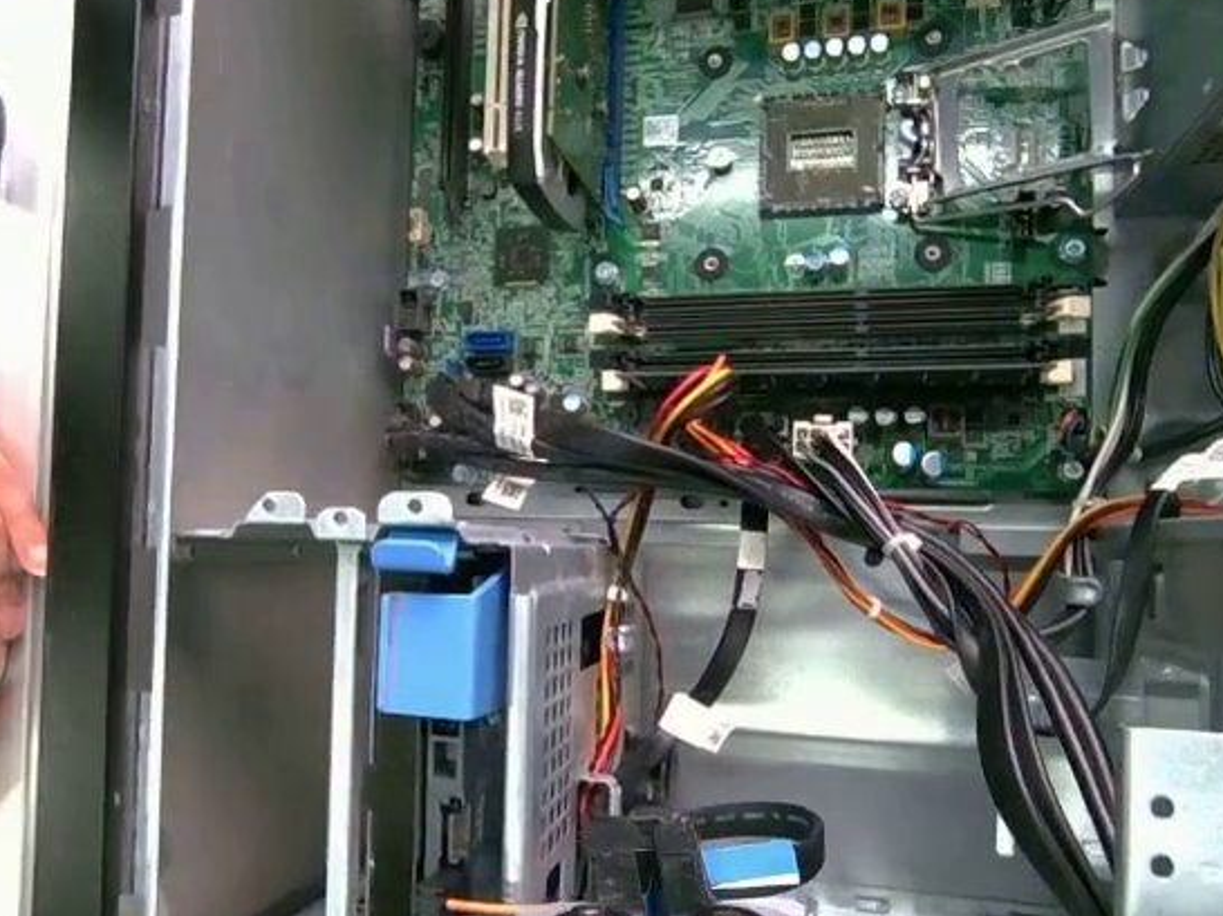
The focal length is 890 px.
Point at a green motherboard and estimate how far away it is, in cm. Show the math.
Location: (782, 202)
Opposite edges: (413, 200), (1093, 232)
Apparent span = sqrt((1093 - 413)**2 + (232 - 200)**2) = 681 px
Physical span ~ 24.3 cm
Depth = focal length * physical span / apparent span = 890 * 24.3 / 681 = 31.8 cm
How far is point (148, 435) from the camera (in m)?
0.198
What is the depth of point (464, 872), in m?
0.191
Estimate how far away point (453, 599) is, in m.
0.189
